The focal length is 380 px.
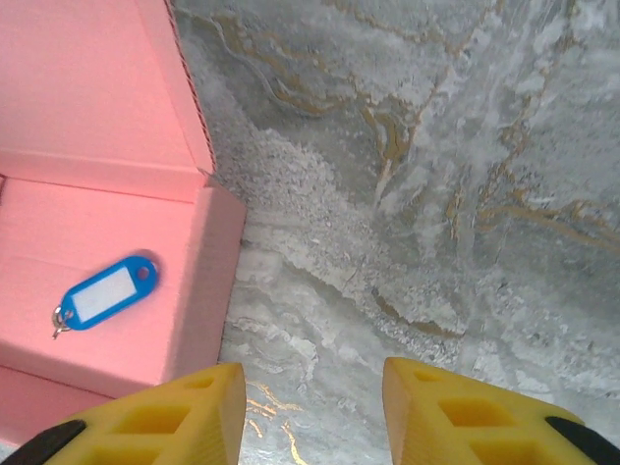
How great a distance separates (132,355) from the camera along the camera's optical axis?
0.602ft

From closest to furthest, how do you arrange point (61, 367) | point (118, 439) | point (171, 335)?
point (118, 439) → point (171, 335) → point (61, 367)

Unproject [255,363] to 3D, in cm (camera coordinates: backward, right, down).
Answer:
(-17.1, -2.4, 5.9)

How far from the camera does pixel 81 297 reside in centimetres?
18.1

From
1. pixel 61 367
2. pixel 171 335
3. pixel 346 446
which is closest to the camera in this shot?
pixel 171 335

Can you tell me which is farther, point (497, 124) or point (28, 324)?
point (28, 324)

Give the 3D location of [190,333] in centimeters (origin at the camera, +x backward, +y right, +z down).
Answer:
(-14.3, -4.5, 3.8)

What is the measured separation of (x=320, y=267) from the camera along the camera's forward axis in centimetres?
17.0

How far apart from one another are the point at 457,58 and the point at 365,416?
0.524ft

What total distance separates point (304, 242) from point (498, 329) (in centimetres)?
8.8

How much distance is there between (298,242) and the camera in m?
0.174

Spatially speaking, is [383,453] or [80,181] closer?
[383,453]

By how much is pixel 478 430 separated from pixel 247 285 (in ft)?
0.425

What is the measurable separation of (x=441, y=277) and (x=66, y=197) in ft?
0.639

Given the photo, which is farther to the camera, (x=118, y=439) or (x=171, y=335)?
(x=171, y=335)

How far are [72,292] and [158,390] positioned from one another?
0.135 meters

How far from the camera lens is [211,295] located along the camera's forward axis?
156 mm

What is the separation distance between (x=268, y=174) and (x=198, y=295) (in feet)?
0.220

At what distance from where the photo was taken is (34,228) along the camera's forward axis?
0.207 metres

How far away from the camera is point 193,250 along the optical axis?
139 mm

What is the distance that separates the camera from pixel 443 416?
6.5 centimetres

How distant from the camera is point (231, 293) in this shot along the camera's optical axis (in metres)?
0.178

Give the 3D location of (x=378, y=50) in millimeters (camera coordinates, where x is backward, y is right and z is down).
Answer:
(-178, 32, -85)
